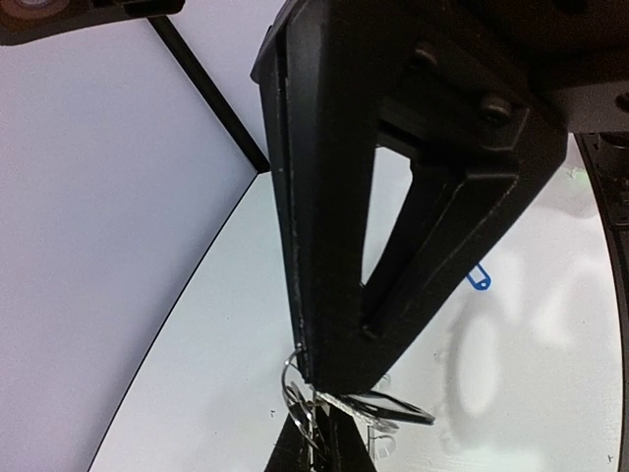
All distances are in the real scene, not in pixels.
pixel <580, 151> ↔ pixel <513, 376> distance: 0.35 metres
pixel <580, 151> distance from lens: 0.38 metres
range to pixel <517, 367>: 0.26 metres
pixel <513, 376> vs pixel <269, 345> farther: pixel <269, 345>
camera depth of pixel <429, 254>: 0.07 metres
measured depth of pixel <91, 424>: 0.48 metres
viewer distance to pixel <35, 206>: 0.44 metres
